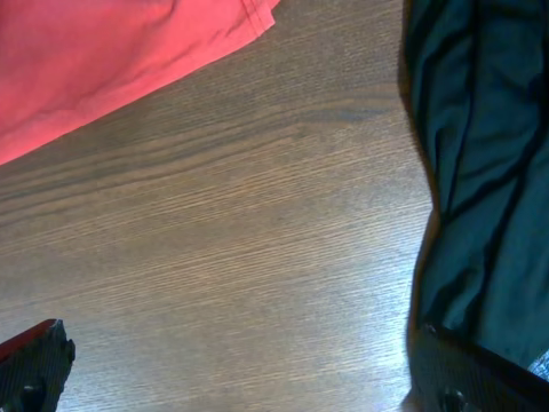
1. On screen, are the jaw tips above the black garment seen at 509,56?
no
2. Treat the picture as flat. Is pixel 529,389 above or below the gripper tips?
below
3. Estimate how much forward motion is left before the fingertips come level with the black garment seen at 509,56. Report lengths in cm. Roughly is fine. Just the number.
18
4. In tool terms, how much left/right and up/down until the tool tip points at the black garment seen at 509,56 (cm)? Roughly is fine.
17 right, 6 up
